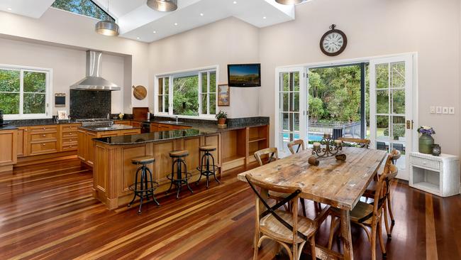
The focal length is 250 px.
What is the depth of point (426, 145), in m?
3.900
